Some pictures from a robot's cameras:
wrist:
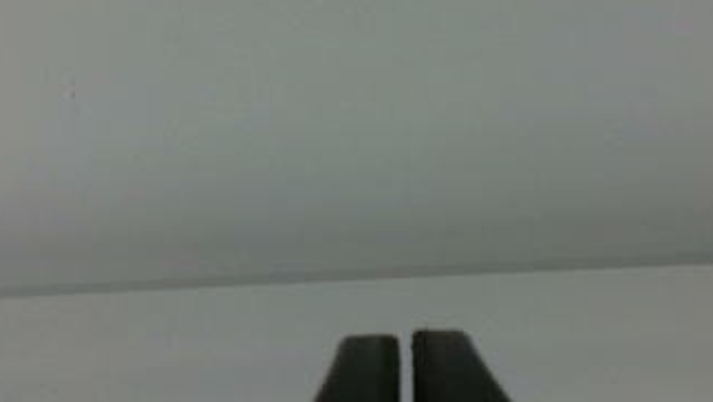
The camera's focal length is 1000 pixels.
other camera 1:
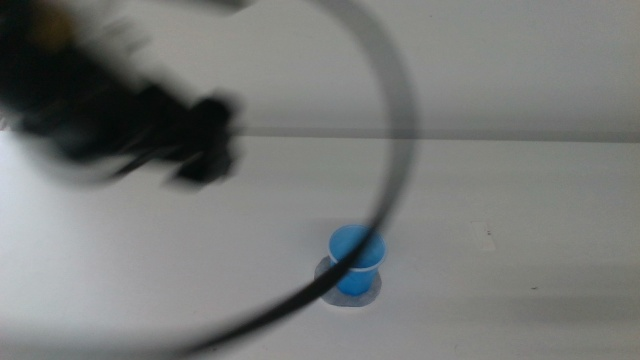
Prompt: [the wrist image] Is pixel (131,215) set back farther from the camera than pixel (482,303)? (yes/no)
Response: yes

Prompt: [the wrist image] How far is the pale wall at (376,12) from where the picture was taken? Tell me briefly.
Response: 61.2 cm or so.

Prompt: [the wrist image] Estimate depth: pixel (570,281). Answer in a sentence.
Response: The camera is 59.0 cm from pixel (570,281).

